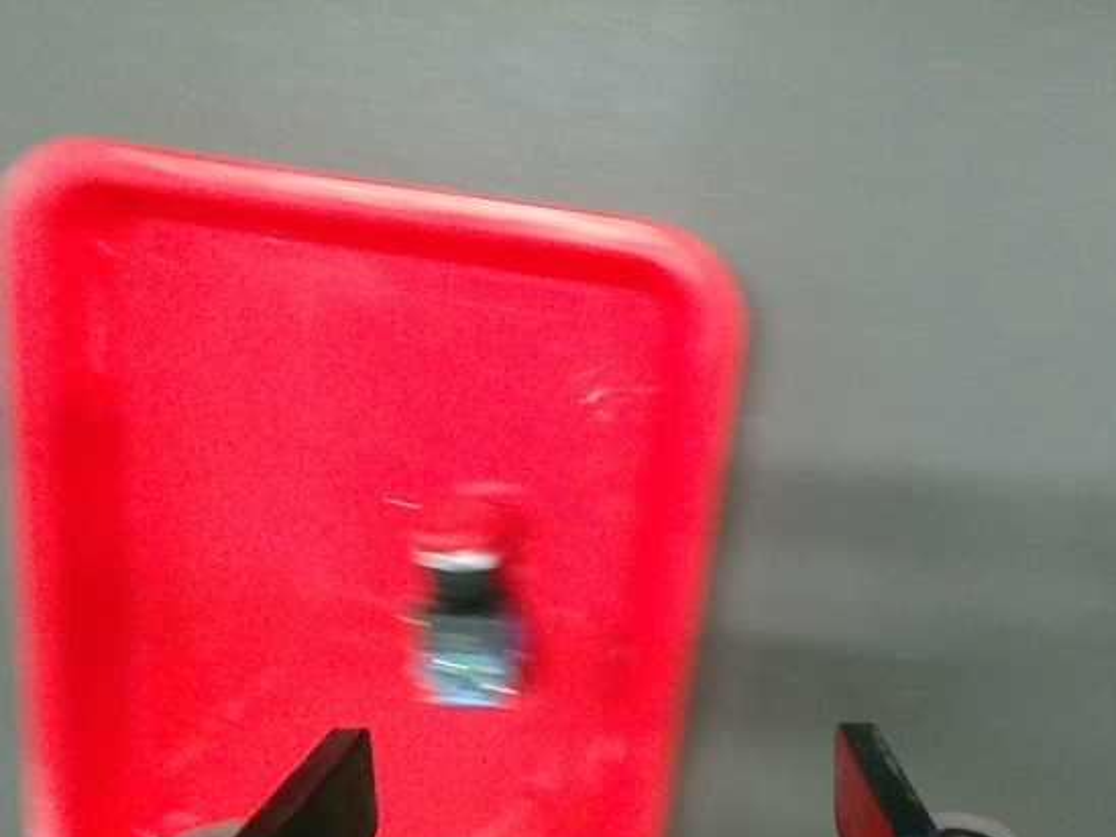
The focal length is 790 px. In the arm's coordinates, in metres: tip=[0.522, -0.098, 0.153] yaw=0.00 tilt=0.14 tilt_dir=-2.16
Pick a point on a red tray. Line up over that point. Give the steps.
Red tray: at (273, 359)
Spot straight below the gripper: (660, 564)
Gap right in the image: about -0.154 m
Gap up in the image: about 0.081 m
Image right, in the arm's axes = (cos(yaw), sin(yaw)) = (cos(0.00), sin(0.00)) = (1.000, 0.000)
Image up, in the arm's axes = (-sin(yaw), cos(yaw)) = (0.000, 1.000)
Move = gap right * image right + gap up * image up = -0.154 * (1.000, 0.000) + 0.081 * (0.000, 1.000) = (-0.154, 0.081) m
Goal = tip + move = (0.522, -0.098) + (-0.154, 0.081) = (0.368, -0.017) m
Distance to move = sqrt((-0.154)^2 + 0.081^2) = 0.174 m
Lined up to begin with (within 0.02 m)? 0.174 >= 0.02, so no
